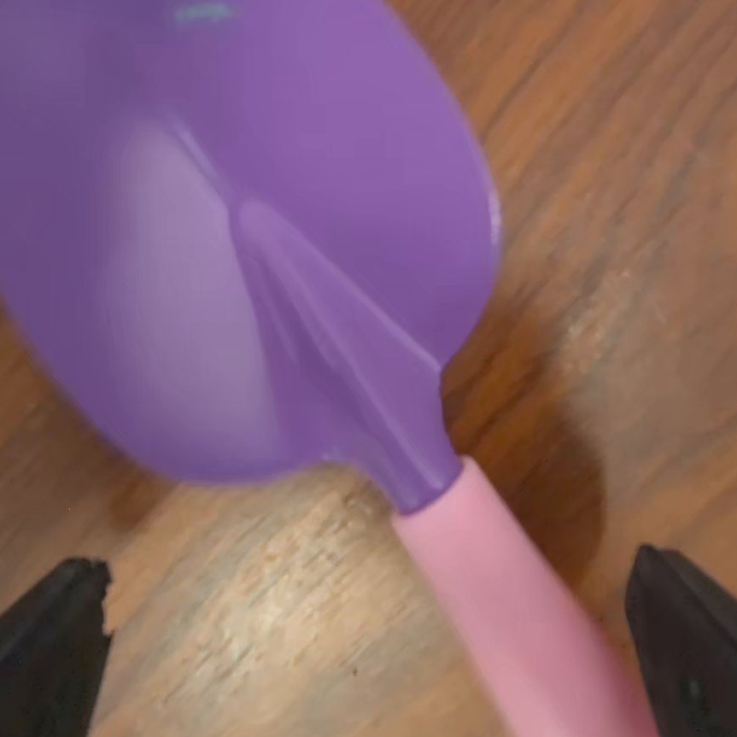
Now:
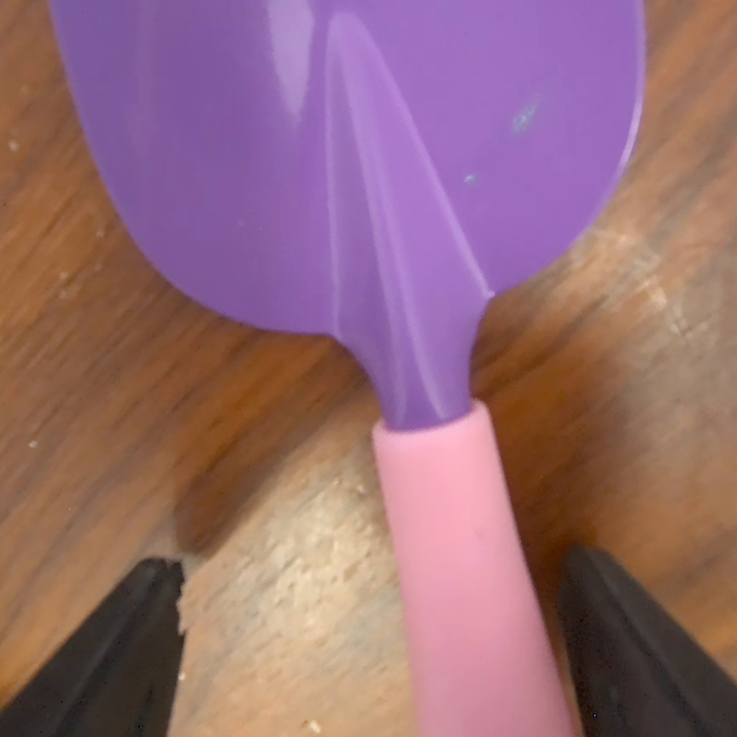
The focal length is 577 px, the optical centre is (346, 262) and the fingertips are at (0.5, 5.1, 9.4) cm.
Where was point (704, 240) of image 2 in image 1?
[582, 356]
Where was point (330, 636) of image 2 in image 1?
[282, 717]
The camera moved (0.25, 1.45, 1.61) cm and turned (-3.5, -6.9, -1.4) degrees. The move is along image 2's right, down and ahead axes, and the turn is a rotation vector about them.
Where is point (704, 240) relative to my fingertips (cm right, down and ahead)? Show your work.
Same point in image 1: (582, 356)
Lens distortion: small, but non-square pixels can throw off triangulation
Depth by eye ≈ 8.5 cm
Right of the camera = (x − centre x) × depth / focal length = (704 − 346) × 8.5 / 577 = 5.3 cm
Down from the camera = (y − centre y) × depth / focal length = (240 − 262) × 8.5 / 577 = -0.3 cm
From the fingertips = (right, down, depth) − fingertips = (5.3, -0.3, 8.5) − (0.5, 5.1, 9.4) = (4.8, -5.4, -0.9) cm
Would the fingertips close on that exact spot? no
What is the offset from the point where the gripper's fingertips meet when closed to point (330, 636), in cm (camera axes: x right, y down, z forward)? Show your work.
Same point in image 1: (282, 717)
Lens distortion: small, but non-square pixels can throw off triangulation
Depth by eye ≈ 10.4 cm
Right of the camera ≈ -0.3 cm
Down from the camera ≈ 6.3 cm
From the fingertips = (right, down, depth) − fingertips = (-0.3, 6.3, 10.4) − (0.5, 5.1, 9.4) = (-0.8, 1.2, 1.0) cm
Would the fingertips close on that exact spot? maybe
